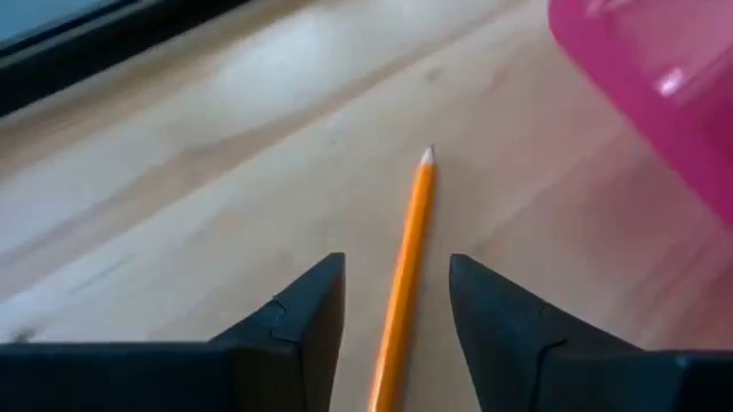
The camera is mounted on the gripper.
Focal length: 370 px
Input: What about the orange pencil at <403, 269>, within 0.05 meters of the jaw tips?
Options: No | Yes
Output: Yes
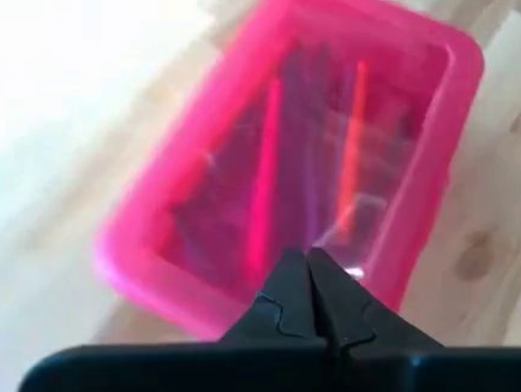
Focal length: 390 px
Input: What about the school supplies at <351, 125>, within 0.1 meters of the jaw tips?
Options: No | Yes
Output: No
